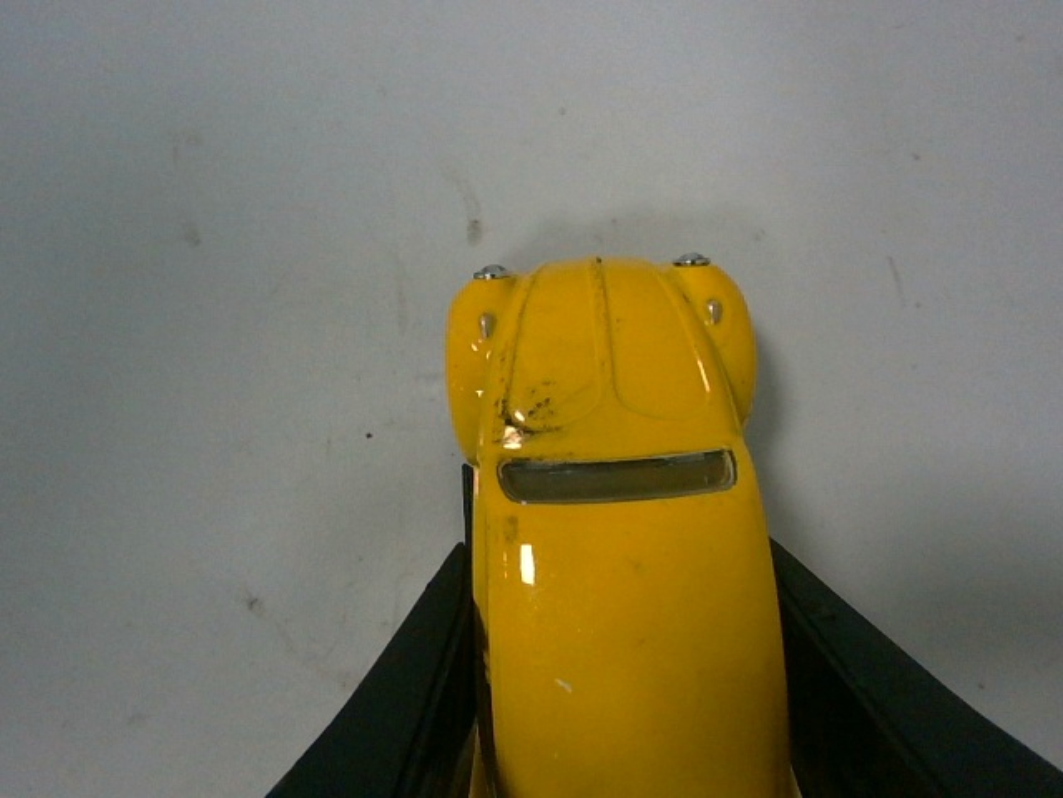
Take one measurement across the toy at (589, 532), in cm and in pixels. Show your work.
Real size: about 3.7 cm
Endpoints: (472, 540), (764, 522)
Size in pixels = sqrt((764 - 472)^2 + (540 - 522)^2) = 293 px
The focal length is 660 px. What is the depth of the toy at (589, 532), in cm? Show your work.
Distance from the camera = focal length * real size / size in pixels = 660 * 3.7 / 293 = 8.3 cm
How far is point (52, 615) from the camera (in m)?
0.115
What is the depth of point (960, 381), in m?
0.130
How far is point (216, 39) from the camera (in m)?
0.144
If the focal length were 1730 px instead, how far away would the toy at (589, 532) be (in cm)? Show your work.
Distance from the camera = focal length * real size / size in pixels = 1730 * 3.7 / 293 = 21.8 cm
